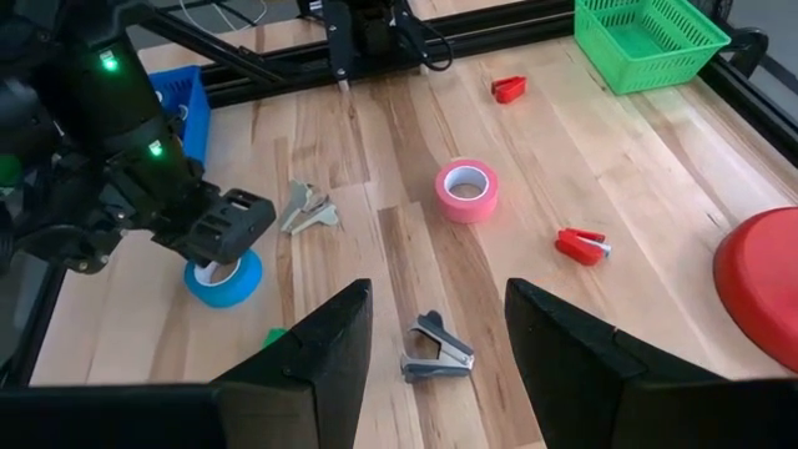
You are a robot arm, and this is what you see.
Q: State the distance between the gripper fingertips and the pink tape roll @ (469, 172).
A: Approximately 30.7 cm.
Q: Align with the blue tape roll @ (222, 293): left or right?
A: Left.
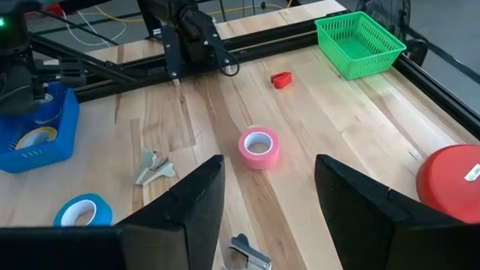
Q: State the distance between the gripper fingertips and the blue tape roll @ (88, 202).
A: Approximately 35.0 cm.
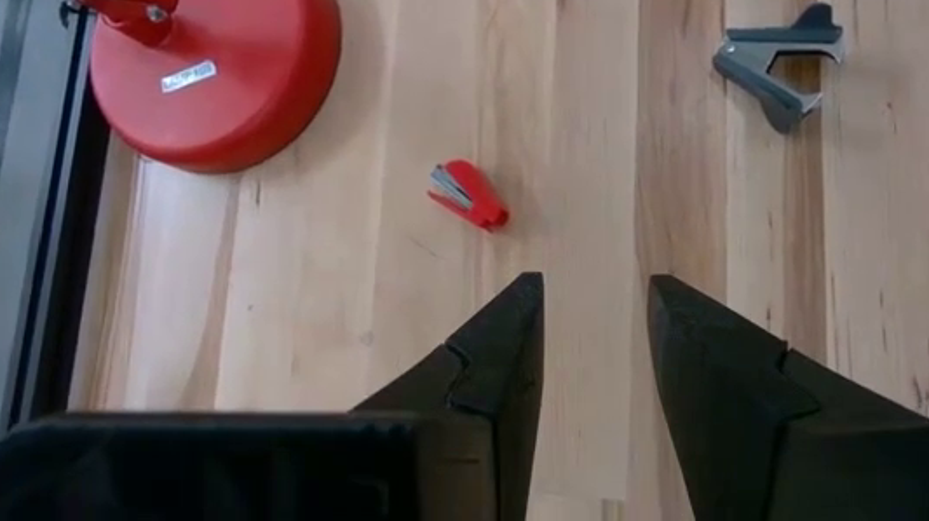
Q: State the distance between the gripper fingertips and the dark staple remover.
A: Approximately 20.7 cm.
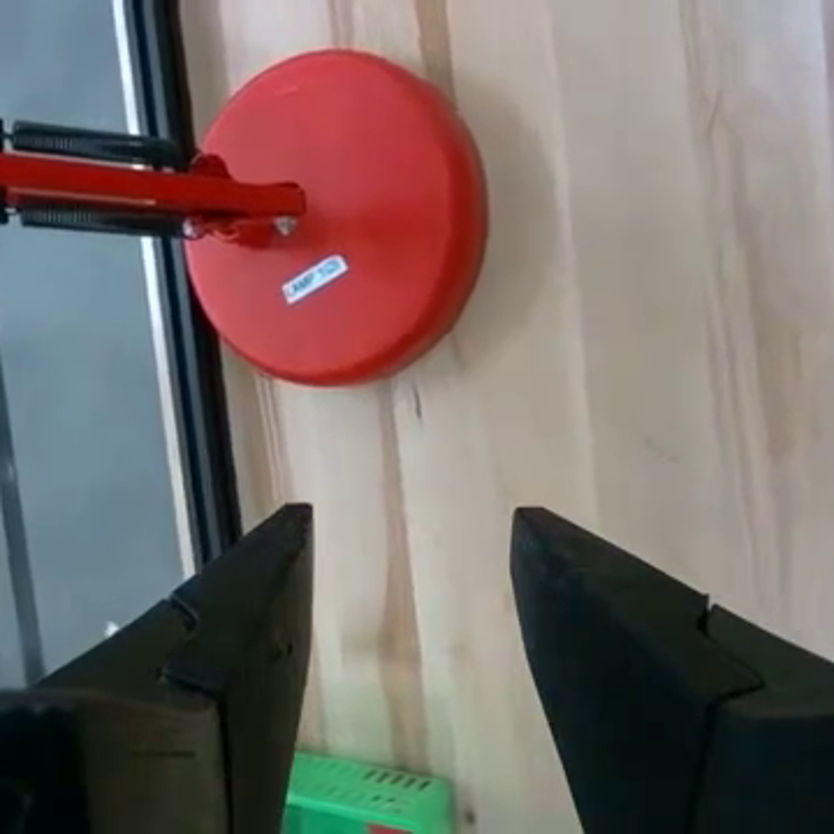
Q: State the distance between the gripper fingertips and the green basket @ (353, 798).
A: Approximately 27.2 cm.
